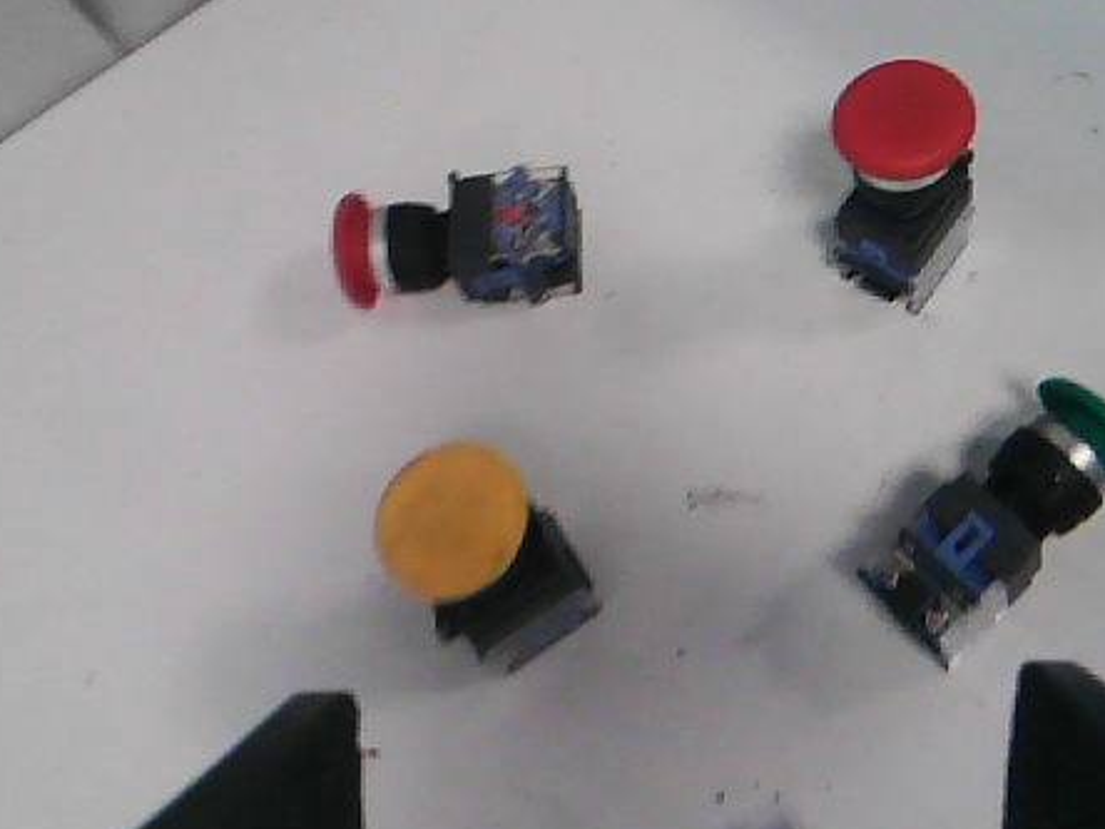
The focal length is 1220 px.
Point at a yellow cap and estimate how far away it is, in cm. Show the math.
Pixel: (451, 514)
Edge pixels: (395, 579), (511, 463)
Size in pixels = sqrt((511 - 395)^2 + (579 - 463)^2) = 164 px
Physical size: about 3.8 cm
Depth = focal length * physical size / size in pixels = 1220 * 3.8 / 164 = 28.3 cm
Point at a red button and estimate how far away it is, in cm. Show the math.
Pixel: (904, 118)
Edge pixels: (832, 120), (974, 120)
Size in pixels = 974 - 832 = 142 px
Physical size: about 3.7 cm
Depth = focal length * physical size / size in pixels = 1220 * 3.7 / 142 = 31.8 cm
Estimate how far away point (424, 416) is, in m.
0.385
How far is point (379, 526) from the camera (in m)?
0.290
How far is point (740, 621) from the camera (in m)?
0.344
